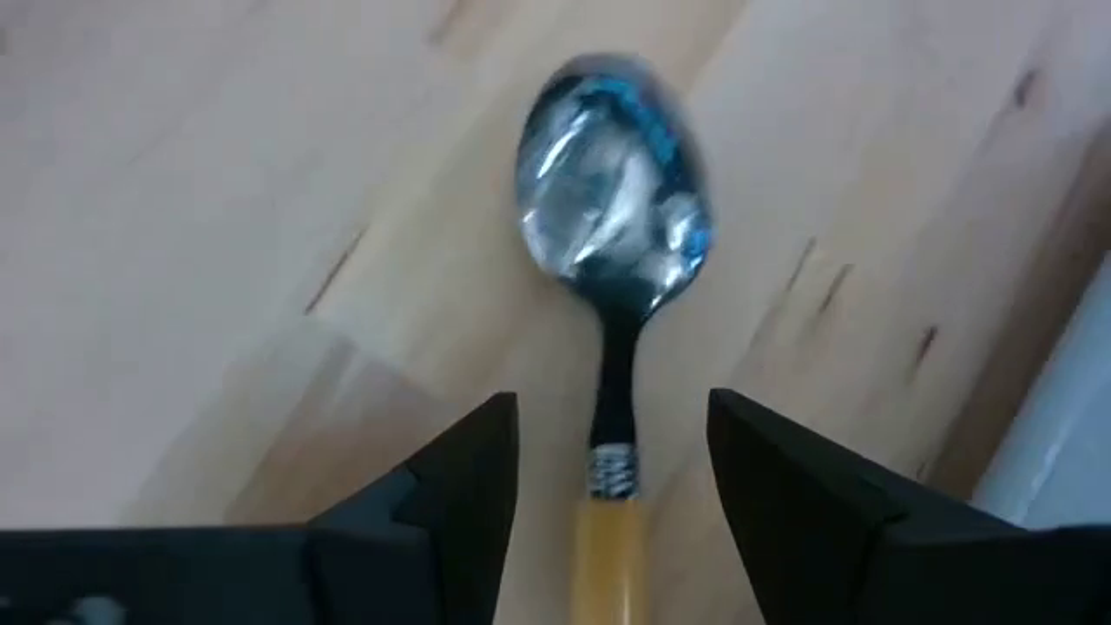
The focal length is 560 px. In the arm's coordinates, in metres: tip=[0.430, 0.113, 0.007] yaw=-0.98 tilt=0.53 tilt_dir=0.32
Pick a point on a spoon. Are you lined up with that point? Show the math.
Spoon: at (611, 198)
Where the gripper would land: (613, 416)
Gap right in the picture ≈ -0.002 m
Gap up in the picture ≈ 0.041 m
Picture right, in the arm's axes = (cos(yaw), sin(yaw)) = (cos(-0.98), sin(-0.98)) = (0.557, -0.830)
Picture up, in the arm's axes = (-sin(yaw), cos(yaw)) = (0.830, 0.557)
Move = gap right × picture right + gap up × picture up = -0.002 × (0.557, -0.830) + 0.041 × (0.830, 0.557) = (0.033, 0.024) m
New position = tip + move = (0.430, 0.113) + (0.033, 0.024) = (0.463, 0.137) m
Length of the move = √(0.033² + 0.024²) = 0.041 m
Lined up (within 0.02 m)? 0.041 ≥ 0.02, so no
